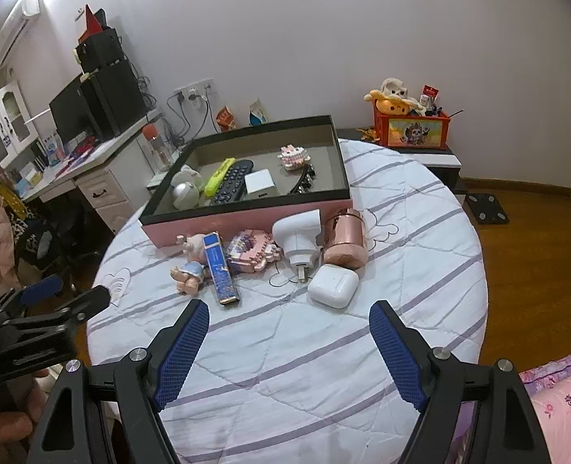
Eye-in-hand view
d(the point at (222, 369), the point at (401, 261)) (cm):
21.1
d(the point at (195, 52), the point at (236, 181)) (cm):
108.6
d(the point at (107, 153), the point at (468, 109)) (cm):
179.2
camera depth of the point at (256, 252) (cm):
27.3
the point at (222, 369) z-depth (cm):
20.4
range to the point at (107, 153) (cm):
86.1
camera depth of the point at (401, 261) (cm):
24.7
